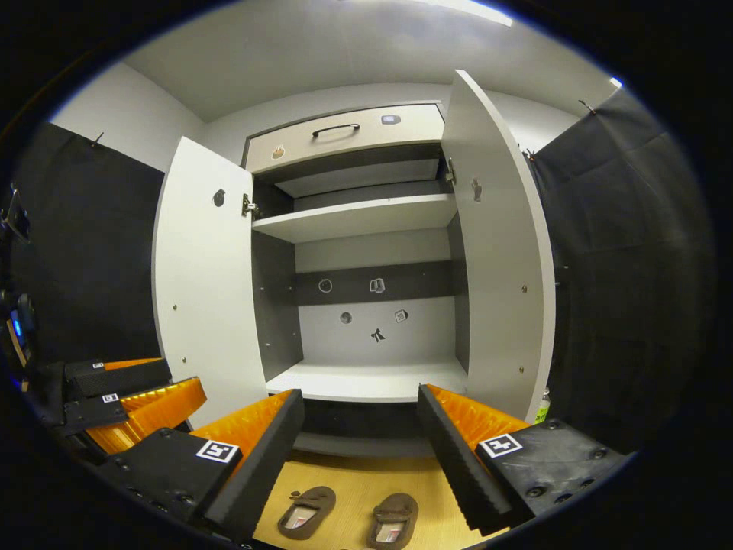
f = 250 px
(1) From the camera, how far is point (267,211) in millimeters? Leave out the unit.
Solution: 612
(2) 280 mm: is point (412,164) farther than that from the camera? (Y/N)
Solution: Y
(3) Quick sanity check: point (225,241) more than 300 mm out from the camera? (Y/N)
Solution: Y
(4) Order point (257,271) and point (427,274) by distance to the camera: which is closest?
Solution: point (257,271)
